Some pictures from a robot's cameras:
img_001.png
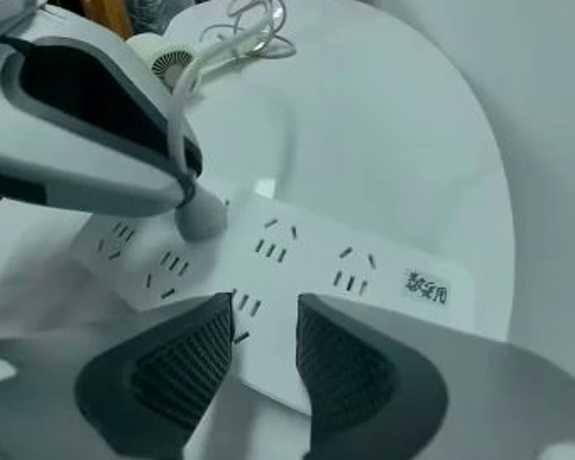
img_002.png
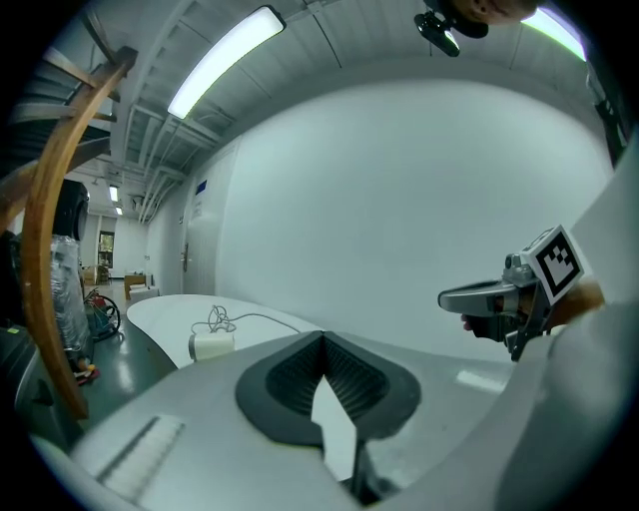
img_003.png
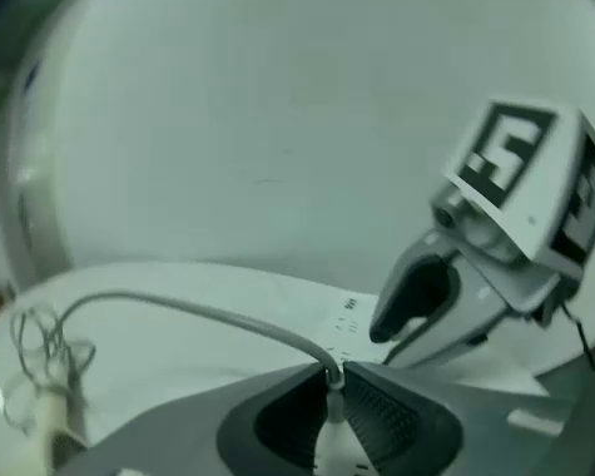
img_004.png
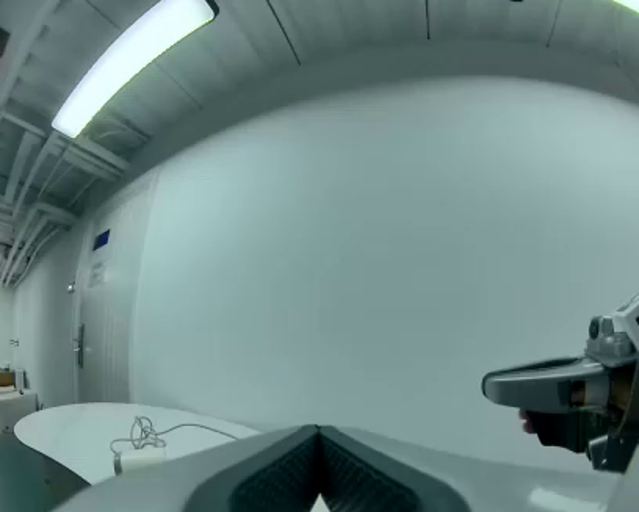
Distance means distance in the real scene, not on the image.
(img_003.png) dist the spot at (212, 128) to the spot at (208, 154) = 49 mm
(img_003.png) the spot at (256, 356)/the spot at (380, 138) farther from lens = the spot at (380, 138)
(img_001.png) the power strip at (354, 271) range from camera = 130 mm
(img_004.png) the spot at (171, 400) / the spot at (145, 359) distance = 270 mm
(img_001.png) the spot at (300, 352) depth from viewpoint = 117 mm
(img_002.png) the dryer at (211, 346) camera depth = 281 mm
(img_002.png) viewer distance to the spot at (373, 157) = 572 mm
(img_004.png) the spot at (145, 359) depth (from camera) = 915 mm
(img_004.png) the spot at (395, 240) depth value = 720 mm
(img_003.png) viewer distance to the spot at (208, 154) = 349 mm
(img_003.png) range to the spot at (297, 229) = 362 mm
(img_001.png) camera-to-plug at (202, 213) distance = 127 mm
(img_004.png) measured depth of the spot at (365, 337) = 654 mm
